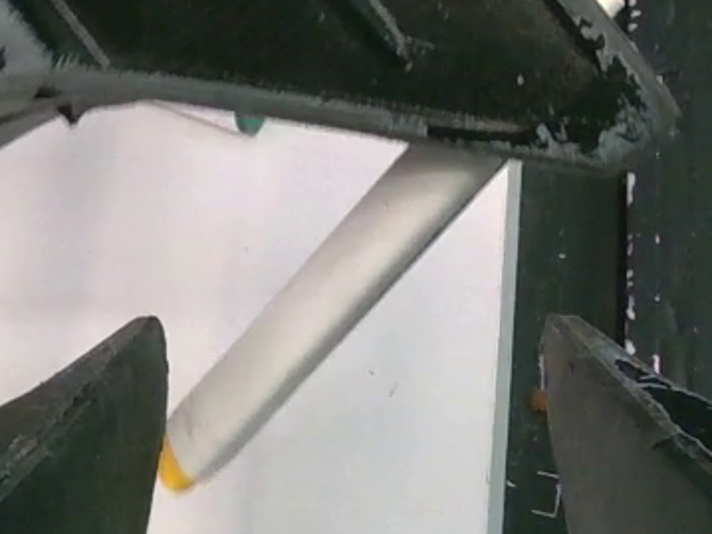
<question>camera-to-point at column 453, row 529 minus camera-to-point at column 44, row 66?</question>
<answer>The range offset of the point at column 453, row 529 beyond the point at column 44, row 66 is 6.1 inches.</answer>
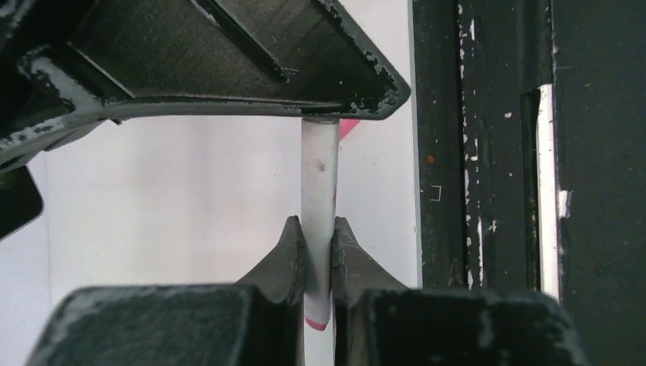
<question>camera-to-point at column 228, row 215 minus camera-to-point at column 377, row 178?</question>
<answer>The range offset of the point at column 228, row 215 beyond the point at column 377, row 178 is 3.5 inches.</answer>
